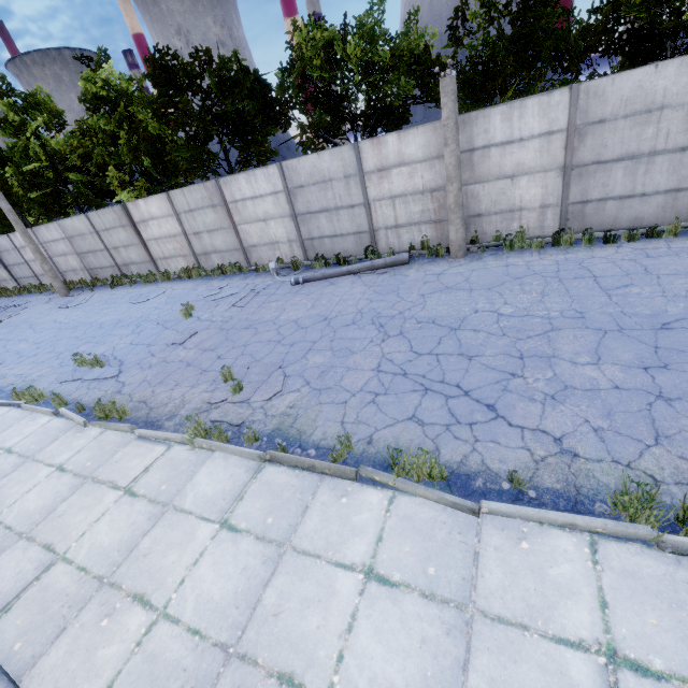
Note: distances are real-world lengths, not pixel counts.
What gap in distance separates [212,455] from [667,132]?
12300 mm

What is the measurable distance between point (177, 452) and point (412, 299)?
6247 millimetres

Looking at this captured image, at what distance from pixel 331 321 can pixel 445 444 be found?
4852 mm

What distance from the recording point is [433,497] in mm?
3967

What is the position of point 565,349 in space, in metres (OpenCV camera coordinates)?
(3.74, 0.10, 5.80)

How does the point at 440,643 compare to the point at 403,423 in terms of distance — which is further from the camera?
the point at 403,423

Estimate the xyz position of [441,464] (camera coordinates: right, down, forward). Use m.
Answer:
(1.15, 1.43, 4.07)

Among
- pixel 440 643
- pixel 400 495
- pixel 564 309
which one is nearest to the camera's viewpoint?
pixel 440 643

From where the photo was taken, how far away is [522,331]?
21.5 feet

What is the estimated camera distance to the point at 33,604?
13.3ft

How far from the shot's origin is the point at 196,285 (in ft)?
49.5

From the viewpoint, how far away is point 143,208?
16.1 metres

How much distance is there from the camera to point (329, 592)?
11.3 ft

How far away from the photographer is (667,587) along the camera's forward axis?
9.50 feet

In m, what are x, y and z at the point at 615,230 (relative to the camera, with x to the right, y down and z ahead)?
(7.61, -3.18, 9.64)

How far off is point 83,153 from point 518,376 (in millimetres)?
23749

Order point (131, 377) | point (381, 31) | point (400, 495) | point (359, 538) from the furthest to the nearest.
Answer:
point (381, 31) > point (131, 377) > point (400, 495) > point (359, 538)

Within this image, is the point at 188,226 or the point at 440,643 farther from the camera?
the point at 188,226

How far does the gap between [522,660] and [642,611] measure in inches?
42.3

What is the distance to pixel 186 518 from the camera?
15.1 ft

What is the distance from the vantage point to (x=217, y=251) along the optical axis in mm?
15758

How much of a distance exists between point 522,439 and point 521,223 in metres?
8.30

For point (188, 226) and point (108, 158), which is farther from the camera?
point (108, 158)
